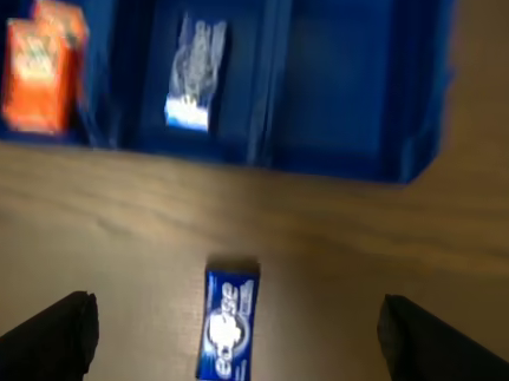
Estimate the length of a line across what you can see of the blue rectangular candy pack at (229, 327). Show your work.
Actual size ≈ 3.3 cm
Opposite edges: (203, 325), (253, 329)
Size in pixels = sqrt((253 - 203)^2 + (329 - 325)^2) = 50 px
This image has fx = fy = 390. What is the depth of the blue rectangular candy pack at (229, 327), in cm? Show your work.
Distance = focal length * actual size / size in pixels = 390 * 3.3 / 50 = 25.7 cm
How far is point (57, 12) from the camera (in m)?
0.256
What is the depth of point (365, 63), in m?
0.294
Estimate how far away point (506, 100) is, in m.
0.300
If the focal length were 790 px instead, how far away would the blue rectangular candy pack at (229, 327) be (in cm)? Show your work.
Distance = focal length * actual size / size in pixels = 790 * 3.3 / 50 = 52.1 cm
